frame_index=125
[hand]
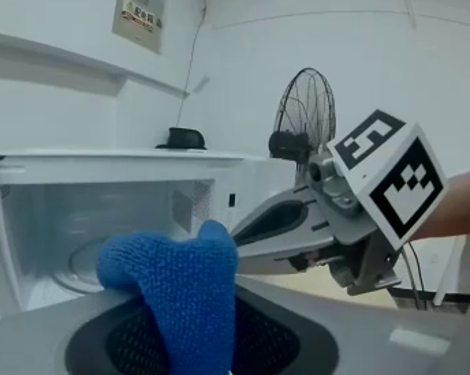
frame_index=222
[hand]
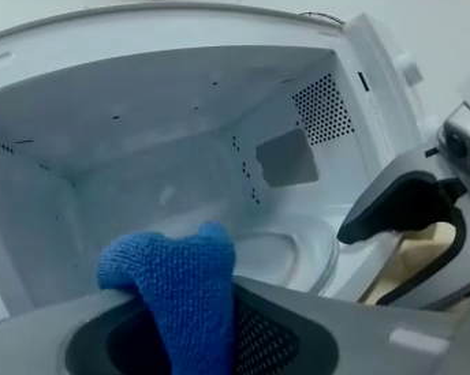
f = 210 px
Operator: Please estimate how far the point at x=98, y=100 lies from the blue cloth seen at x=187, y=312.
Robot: 0.14 meters
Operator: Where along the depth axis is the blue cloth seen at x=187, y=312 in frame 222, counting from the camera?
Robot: 0.06 meters
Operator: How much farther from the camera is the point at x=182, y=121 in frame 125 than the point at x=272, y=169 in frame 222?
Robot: 1.38 meters
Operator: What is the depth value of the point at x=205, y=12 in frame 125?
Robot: 1.55 meters
